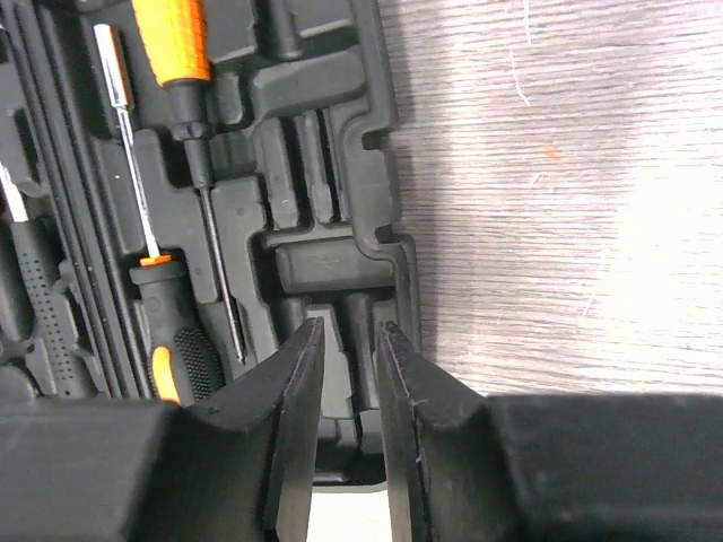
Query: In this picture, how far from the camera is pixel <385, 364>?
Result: Around 4.3in.
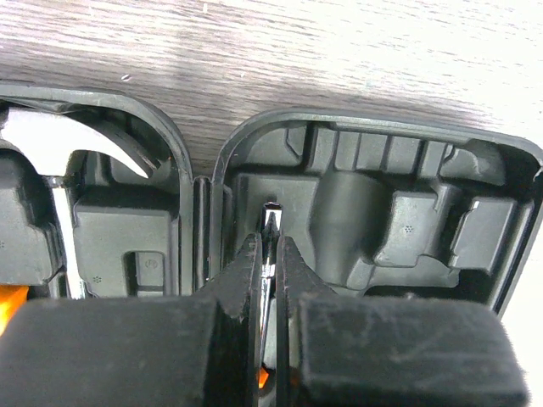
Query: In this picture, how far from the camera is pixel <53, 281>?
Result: Around 5.3in.
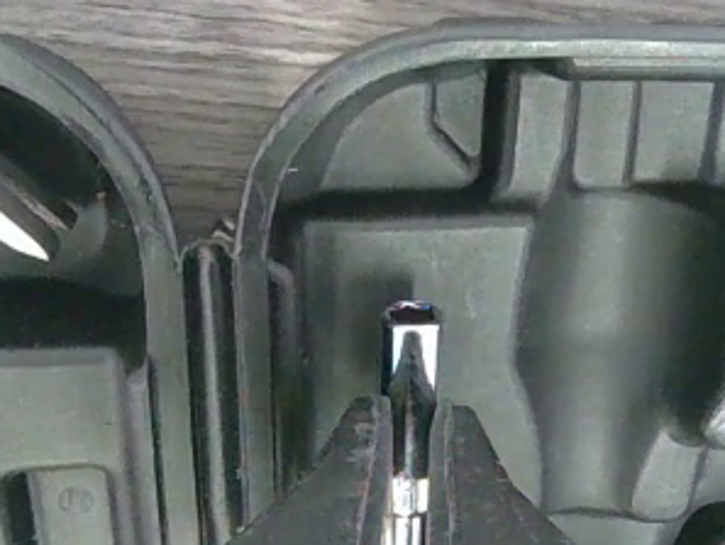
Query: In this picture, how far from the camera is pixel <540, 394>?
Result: Around 6.0in.
